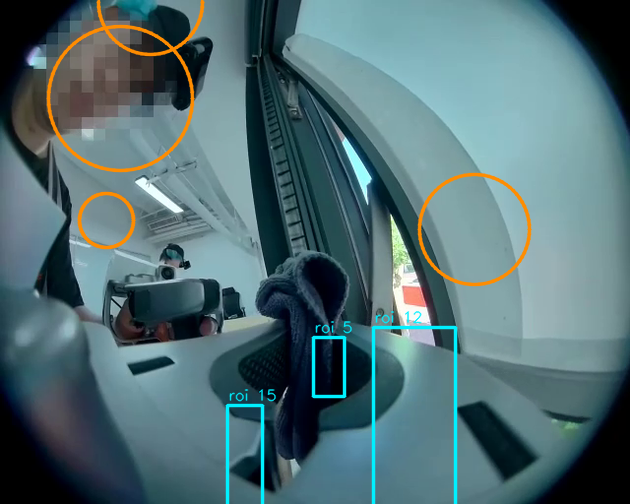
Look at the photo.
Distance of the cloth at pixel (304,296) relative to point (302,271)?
Approximately 1.5 centimetres.
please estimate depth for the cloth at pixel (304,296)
Approximately 7.8 centimetres.
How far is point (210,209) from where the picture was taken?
Approximately 147.4 centimetres.
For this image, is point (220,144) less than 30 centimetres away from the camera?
Nope.
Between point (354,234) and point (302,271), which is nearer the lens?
Point (302,271).
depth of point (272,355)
Approximately 7.3 centimetres.
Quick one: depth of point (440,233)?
Approximately 14.8 centimetres.
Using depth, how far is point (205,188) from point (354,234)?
Approximately 139.1 centimetres.
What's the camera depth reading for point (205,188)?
Approximately 105.0 centimetres.
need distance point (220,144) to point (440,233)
Approximately 83.6 centimetres.
